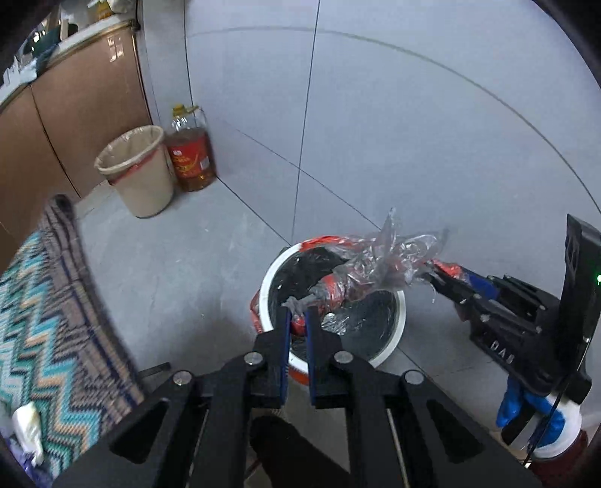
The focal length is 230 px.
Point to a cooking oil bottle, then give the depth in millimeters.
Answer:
[192, 154], 716 millimeters

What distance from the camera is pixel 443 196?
27.5 centimetres

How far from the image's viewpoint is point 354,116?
0.307 metres

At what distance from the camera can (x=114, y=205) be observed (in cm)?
77.9

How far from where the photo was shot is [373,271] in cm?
16.1

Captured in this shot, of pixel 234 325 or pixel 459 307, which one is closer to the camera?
pixel 459 307

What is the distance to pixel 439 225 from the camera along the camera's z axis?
0.306 meters

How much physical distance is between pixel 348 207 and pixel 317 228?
0.455 ft

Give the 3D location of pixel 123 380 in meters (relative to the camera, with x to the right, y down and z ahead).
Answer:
(-0.107, 0.078, 0.094)

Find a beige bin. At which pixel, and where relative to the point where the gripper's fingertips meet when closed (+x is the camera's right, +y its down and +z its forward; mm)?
[139, 180], offset (-522, -274, 473)

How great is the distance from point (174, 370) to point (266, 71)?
75.0cm

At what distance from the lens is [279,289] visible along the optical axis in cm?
40.5

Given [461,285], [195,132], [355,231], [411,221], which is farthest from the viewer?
[195,132]

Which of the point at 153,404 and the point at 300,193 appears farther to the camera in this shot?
the point at 300,193

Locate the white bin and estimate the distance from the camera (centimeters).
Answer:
(394,338), 33.3 centimeters

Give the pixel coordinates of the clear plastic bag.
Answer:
[379,263]

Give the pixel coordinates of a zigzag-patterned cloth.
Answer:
(45, 300)

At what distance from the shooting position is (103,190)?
765 millimetres

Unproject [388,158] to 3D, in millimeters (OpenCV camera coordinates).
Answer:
(138, -144, 312)

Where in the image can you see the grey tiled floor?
(188, 263)

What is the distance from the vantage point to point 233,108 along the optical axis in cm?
52.5

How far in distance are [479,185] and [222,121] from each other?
68.8 centimetres

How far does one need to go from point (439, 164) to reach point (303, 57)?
282 millimetres
